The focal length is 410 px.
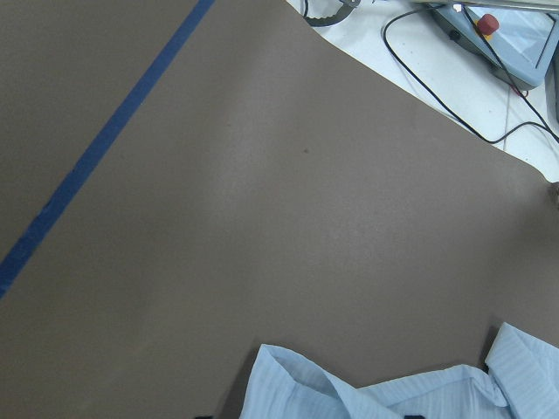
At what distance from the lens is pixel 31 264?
0.690ft

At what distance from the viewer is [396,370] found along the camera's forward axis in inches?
10.56

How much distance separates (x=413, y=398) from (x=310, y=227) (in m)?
0.131

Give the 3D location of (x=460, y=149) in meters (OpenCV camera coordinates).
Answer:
(0.166, -0.057, 0.373)

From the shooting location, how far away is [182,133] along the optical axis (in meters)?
0.271

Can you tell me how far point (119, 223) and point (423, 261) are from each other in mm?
218

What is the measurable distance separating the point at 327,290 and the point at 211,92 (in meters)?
0.161

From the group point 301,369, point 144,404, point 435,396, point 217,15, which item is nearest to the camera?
point 144,404

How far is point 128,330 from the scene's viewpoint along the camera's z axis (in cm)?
21.7

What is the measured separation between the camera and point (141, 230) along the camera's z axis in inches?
9.38

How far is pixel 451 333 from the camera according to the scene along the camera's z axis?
296 millimetres

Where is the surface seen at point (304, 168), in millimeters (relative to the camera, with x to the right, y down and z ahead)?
(18, -32, 299)

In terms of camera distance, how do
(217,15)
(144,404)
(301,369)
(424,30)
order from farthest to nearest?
(424,30) > (217,15) > (301,369) > (144,404)

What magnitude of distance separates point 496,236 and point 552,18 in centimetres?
57.9

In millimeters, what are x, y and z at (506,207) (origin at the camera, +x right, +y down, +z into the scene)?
(205, -4, 368)

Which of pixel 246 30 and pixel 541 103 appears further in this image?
pixel 541 103

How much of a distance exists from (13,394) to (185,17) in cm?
26.6

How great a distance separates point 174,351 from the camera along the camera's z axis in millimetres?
222

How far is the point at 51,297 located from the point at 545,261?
1.270 feet

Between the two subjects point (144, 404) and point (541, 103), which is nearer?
point (144, 404)

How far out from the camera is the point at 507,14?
2.121ft

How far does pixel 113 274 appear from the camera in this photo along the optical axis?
0.224m
